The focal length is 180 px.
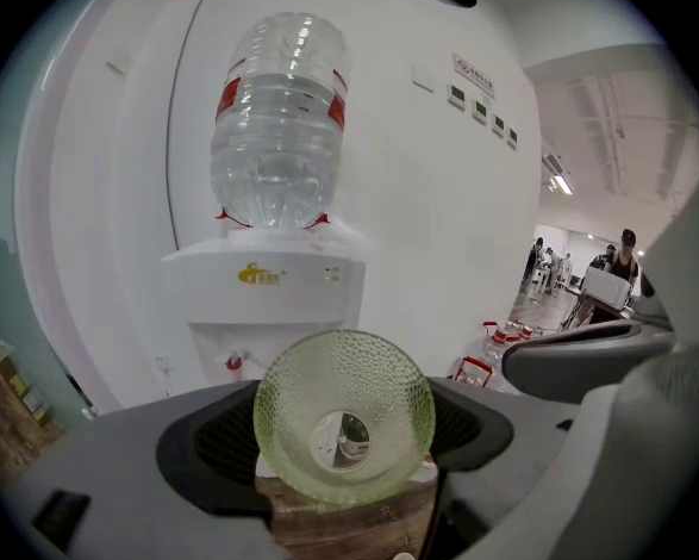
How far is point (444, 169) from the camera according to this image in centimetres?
55.5

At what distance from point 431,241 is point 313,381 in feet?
2.144

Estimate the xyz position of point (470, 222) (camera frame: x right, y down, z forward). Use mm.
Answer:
(502, -242, 655)

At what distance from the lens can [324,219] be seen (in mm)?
365

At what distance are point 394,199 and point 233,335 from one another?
561 millimetres

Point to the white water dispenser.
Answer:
(264, 296)

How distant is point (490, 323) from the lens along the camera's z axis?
0.857 meters

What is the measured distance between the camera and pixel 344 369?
9.7 centimetres

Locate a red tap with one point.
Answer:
(237, 362)

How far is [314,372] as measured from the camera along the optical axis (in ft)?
0.308

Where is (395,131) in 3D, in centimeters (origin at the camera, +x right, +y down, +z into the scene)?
(14.8, -46.7, 47.1)

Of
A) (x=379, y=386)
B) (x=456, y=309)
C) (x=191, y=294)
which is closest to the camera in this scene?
(x=379, y=386)

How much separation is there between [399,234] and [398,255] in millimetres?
73

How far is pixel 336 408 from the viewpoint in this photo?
0.093m

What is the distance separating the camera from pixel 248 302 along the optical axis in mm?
225

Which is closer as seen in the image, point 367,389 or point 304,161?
point 367,389

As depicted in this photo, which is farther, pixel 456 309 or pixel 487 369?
pixel 456 309

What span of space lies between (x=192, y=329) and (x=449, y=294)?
857 millimetres

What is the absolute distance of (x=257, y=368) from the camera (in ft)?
0.968
